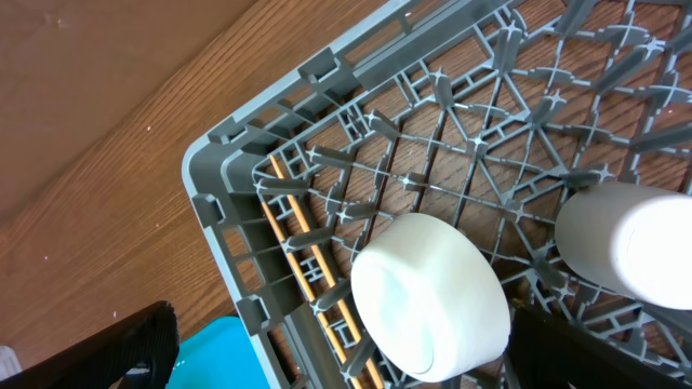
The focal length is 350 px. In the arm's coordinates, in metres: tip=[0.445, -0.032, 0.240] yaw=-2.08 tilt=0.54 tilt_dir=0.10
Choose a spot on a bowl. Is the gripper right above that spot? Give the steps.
Bowl: at (426, 297)
Where the gripper would land: (411, 250)
Offset right in the image ≈ 0.009 m
Offset up in the image ≈ -0.025 m
Image right, in the arm's axes = (cos(yaw), sin(yaw)) = (cos(-2.08), sin(-2.08)) = (-0.487, -0.873)
Image up, in the arm's axes = (-sin(yaw), cos(yaw)) = (0.873, -0.487)
Move = offset right * image right + offset up * image up = 0.009 * (-0.487, -0.873) + (-0.025) * (0.873, -0.487) = (-0.026, 0.004) m
Goal = tip + move = (0.445, -0.032) + (-0.026, 0.004) = (0.419, -0.028) m
Distance to move = sqrt((-0.026)^2 + 0.004^2) = 0.026 m
Lined up (within 0.02 m)? 0.026 >= 0.02, so no
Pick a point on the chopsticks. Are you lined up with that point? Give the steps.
Chopsticks: at (329, 277)
Where the gripper would land: (411, 250)
Offset right in the image ≈ -0.091 m
Offset up in the image ≈ -0.043 m
Image right, in the arm's axes = (cos(yaw), sin(yaw)) = (cos(-2.08), sin(-2.08)) = (-0.487, -0.873)
Image up, in the arm's axes = (-sin(yaw), cos(yaw)) = (0.873, -0.487)
Move = offset right * image right + offset up * image up = -0.091 * (-0.487, -0.873) + (-0.043) * (0.873, -0.487) = (0.007, 0.100) m
Goal = tip + move = (0.445, -0.032) + (0.007, 0.100) = (0.452, 0.068) m
Distance to move = sqrt(0.007^2 + 0.100^2) = 0.100 m
Lined up (within 0.02 m)? 0.100 >= 0.02, so no
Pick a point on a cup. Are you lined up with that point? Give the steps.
Cup: at (626, 243)
Where the gripper would land: (411, 250)
Offset right in the image ≈ 0.110 m
Offset up in the image ≈ 0.011 m
Image right, in the arm's axes = (cos(yaw), sin(yaw)) = (cos(-2.08), sin(-2.08)) = (-0.487, -0.873)
Image up, in the arm's axes = (-sin(yaw), cos(yaw)) = (0.873, -0.487)
Move = offset right * image right + offset up * image up = 0.110 * (-0.487, -0.873) + 0.011 * (0.873, -0.487) = (-0.044, -0.101) m
Goal = tip + move = (0.445, -0.032) + (-0.044, -0.101) = (0.401, -0.133) m
Distance to move = sqrt((-0.044)^2 + (-0.101)^2) = 0.110 m
Lined up (within 0.02 m)? 0.110 >= 0.02, so no
